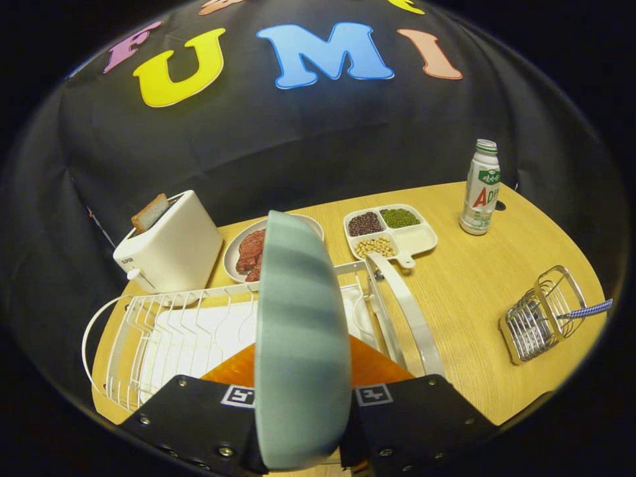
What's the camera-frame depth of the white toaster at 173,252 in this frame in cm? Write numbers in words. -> Twenty-nine centimetres
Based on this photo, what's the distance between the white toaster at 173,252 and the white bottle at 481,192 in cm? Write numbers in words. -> Fifty-one centimetres
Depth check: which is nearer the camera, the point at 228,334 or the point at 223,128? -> The point at 228,334
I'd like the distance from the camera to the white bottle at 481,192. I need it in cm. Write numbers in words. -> Twenty-seven centimetres
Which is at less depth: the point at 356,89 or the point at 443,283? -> The point at 443,283
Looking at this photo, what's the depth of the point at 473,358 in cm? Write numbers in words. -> Sixteen centimetres
